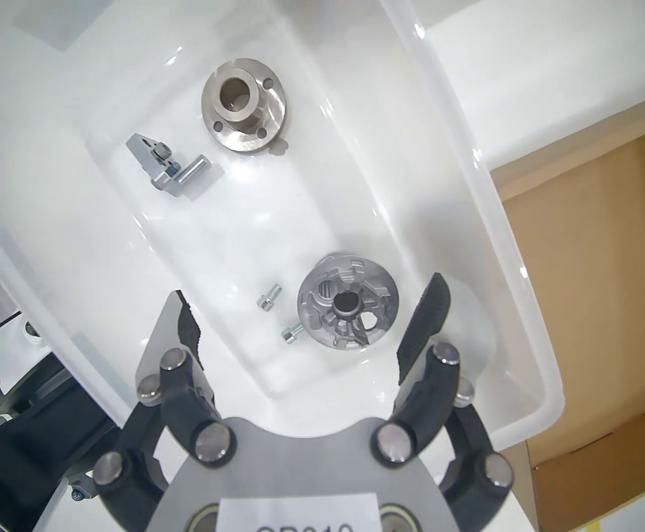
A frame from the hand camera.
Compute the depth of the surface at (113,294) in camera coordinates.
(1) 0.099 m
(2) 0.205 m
2
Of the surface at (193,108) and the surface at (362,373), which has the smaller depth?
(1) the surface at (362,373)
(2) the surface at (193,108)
2
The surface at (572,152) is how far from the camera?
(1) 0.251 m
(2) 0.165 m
2
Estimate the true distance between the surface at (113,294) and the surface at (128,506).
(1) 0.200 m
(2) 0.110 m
1
